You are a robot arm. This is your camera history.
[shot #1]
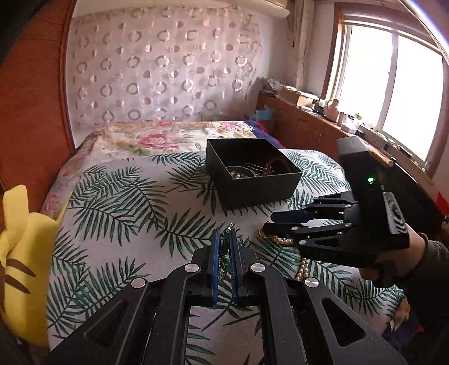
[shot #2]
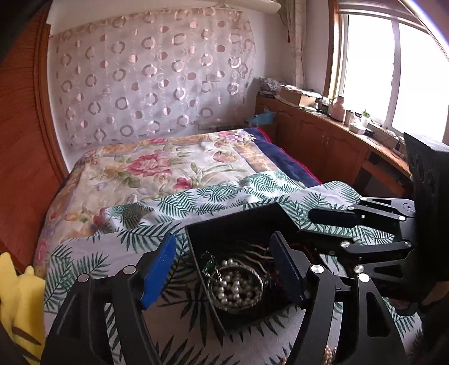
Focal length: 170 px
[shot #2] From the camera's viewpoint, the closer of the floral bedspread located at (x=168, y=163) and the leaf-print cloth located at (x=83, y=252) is the leaf-print cloth.
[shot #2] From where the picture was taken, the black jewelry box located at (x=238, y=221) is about 22 centimetres away.
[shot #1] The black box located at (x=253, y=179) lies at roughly 23 centimetres from the camera.
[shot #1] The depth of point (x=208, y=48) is 148 centimetres.
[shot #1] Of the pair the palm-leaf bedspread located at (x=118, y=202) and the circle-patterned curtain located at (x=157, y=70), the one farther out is the circle-patterned curtain.
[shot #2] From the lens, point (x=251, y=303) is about 16 centimetres away.
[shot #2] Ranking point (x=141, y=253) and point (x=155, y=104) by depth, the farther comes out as point (x=155, y=104).
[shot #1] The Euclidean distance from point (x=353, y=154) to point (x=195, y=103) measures 213 centimetres.
